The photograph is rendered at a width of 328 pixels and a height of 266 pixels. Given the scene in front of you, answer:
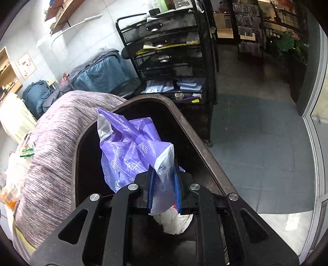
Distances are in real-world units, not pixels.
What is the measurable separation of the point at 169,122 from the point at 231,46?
11.358ft

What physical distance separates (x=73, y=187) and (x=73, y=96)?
0.273 metres

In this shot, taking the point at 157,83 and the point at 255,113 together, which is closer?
the point at 157,83

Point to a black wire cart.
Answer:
(168, 51)

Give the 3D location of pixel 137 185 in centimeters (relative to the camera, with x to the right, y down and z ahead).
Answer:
(-1.7, 3.4, 7.5)

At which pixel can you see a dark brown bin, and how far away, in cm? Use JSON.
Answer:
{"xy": [197, 147], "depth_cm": 14.4}

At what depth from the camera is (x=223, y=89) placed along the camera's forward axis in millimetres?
1236

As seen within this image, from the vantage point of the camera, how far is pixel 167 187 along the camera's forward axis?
0.341ft

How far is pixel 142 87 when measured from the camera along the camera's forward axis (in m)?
0.654

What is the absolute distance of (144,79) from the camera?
619mm

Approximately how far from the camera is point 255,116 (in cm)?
88.2

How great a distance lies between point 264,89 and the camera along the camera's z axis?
1.065 metres

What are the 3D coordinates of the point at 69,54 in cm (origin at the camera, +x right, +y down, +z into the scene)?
(-141.0, -115.2, 119.7)

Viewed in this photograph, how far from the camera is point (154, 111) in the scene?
0.808 ft

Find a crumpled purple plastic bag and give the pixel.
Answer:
(131, 151)

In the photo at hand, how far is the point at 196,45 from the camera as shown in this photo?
383mm

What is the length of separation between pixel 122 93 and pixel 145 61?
29.8 cm

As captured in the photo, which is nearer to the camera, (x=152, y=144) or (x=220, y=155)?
(x=152, y=144)

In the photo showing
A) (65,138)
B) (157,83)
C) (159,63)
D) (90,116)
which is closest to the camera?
(65,138)

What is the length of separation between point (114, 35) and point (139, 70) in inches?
29.63
